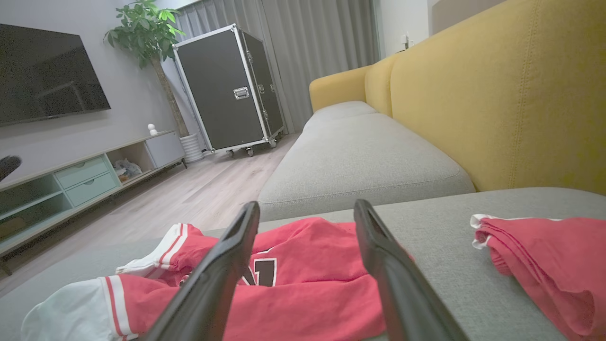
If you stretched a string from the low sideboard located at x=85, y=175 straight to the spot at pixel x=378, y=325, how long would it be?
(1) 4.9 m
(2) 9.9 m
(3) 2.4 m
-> (3) 2.4 m
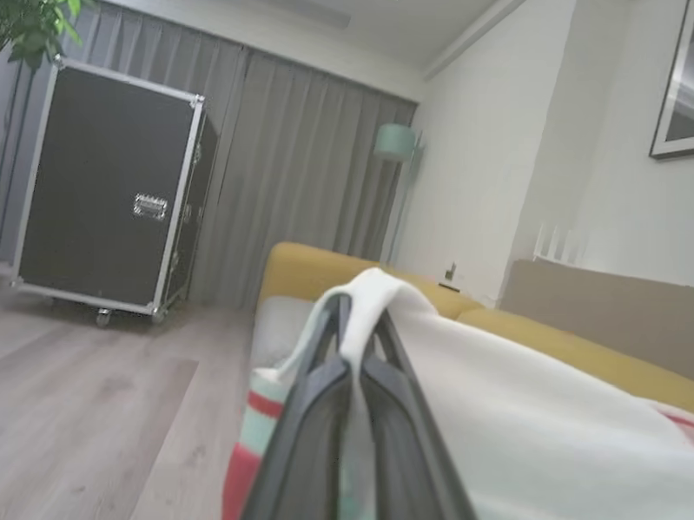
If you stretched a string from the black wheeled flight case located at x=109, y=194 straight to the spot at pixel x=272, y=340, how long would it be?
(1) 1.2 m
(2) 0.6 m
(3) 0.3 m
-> (1) 1.2 m
